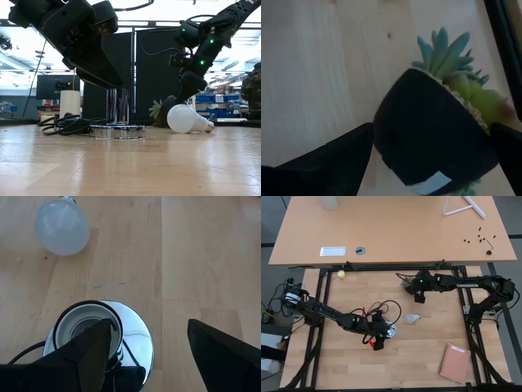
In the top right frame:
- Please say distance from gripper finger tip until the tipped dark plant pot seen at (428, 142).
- 1.3 centimeters
